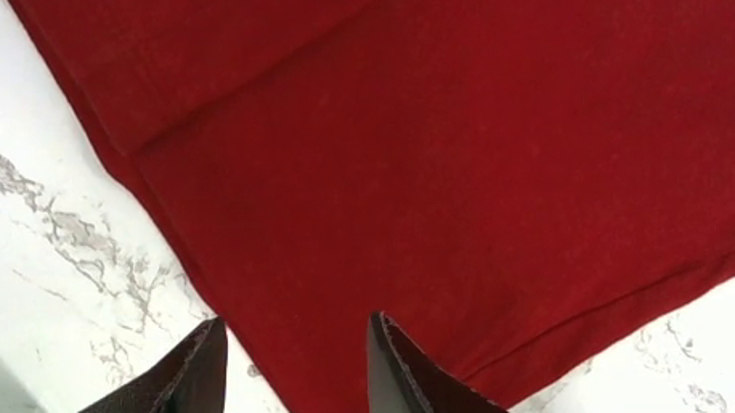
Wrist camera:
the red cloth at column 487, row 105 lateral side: right
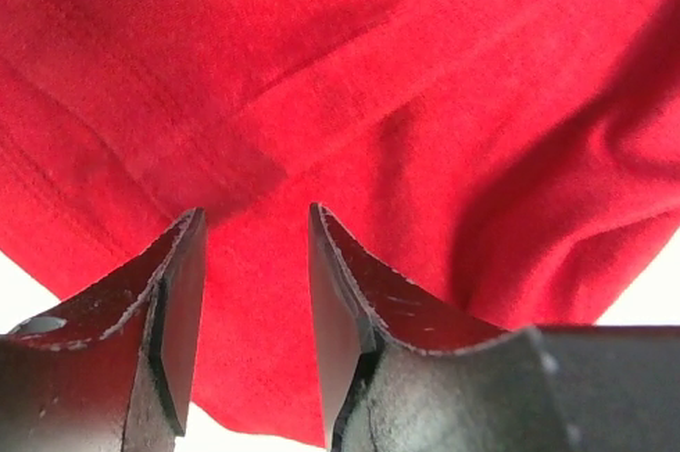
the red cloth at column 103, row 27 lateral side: left
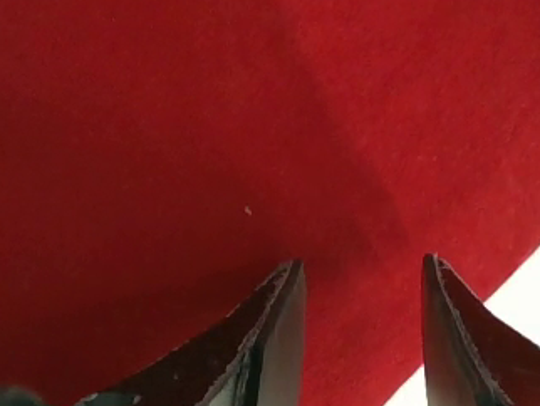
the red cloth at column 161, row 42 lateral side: left
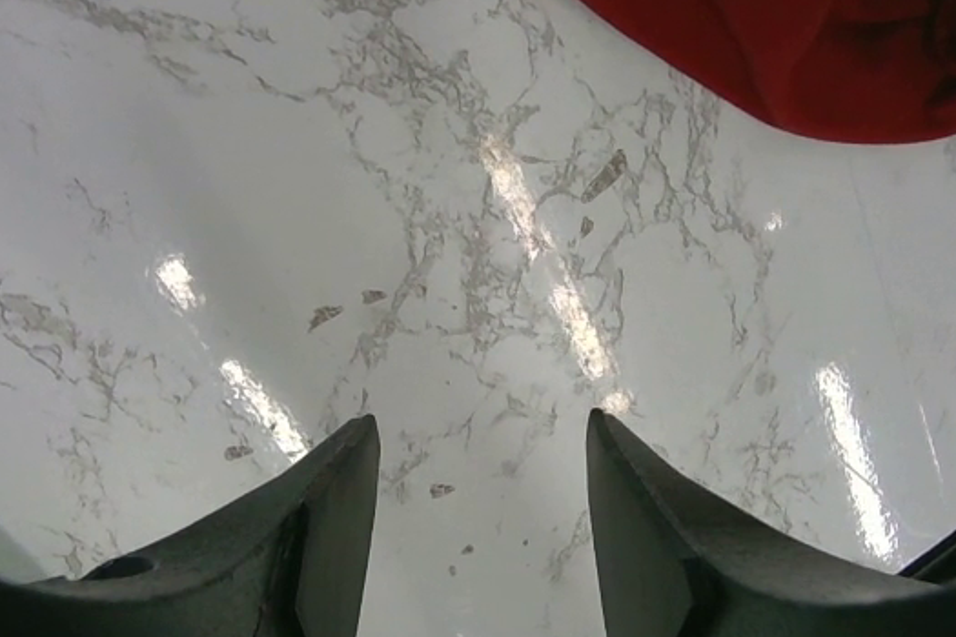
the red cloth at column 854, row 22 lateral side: right
